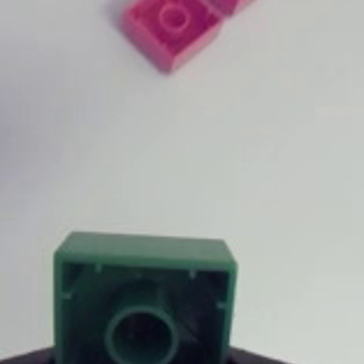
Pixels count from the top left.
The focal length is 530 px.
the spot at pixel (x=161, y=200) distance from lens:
230 mm
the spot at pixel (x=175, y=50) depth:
230 mm
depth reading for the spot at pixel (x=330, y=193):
240 mm
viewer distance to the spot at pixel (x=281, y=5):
256 mm
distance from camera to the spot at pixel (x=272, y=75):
247 mm
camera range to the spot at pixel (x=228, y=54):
247 mm
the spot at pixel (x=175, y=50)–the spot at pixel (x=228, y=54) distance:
30 mm
